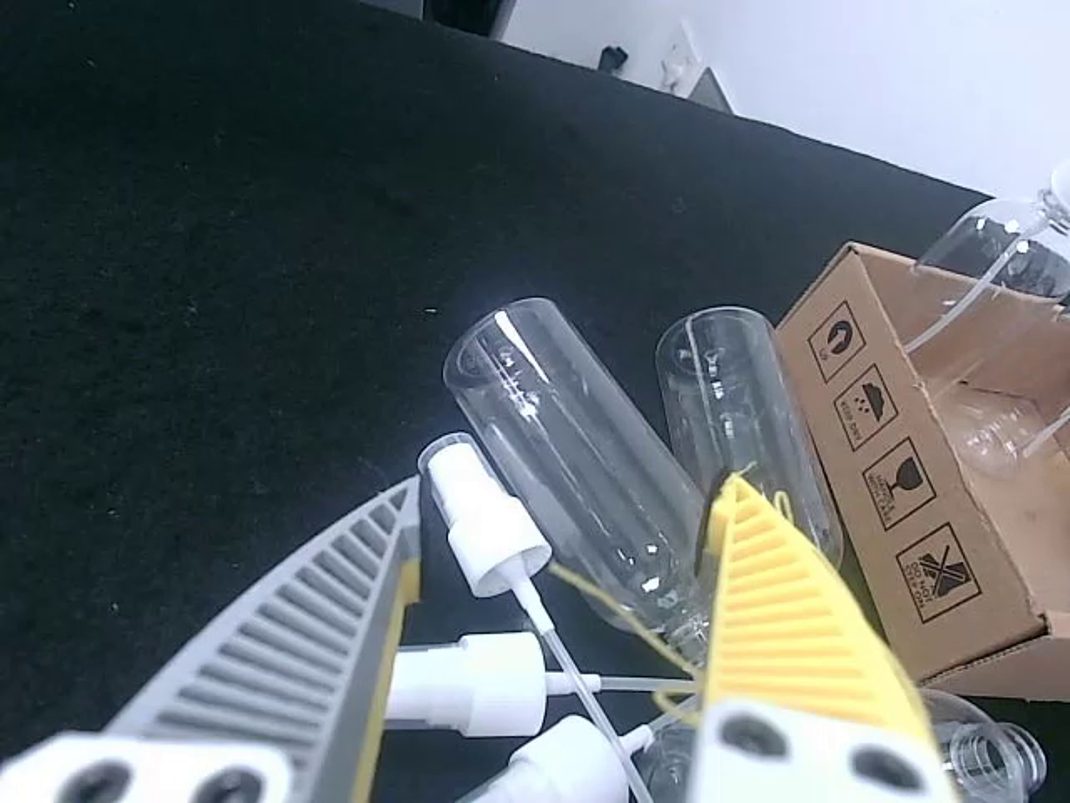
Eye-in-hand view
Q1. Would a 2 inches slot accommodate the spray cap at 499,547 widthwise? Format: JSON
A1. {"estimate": true}

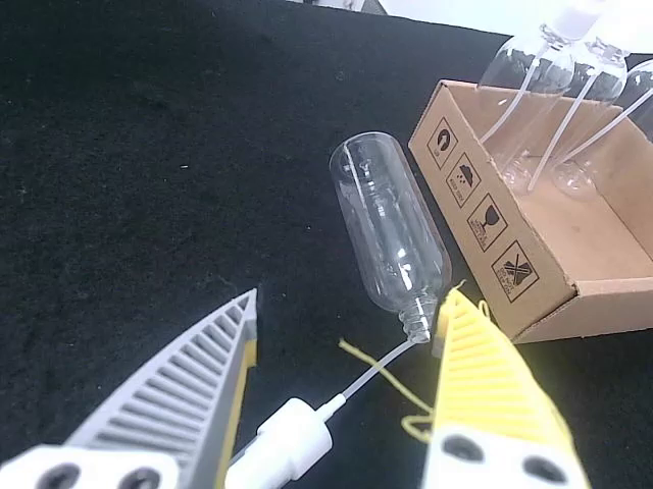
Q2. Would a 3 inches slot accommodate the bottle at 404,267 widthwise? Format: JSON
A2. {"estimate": true}

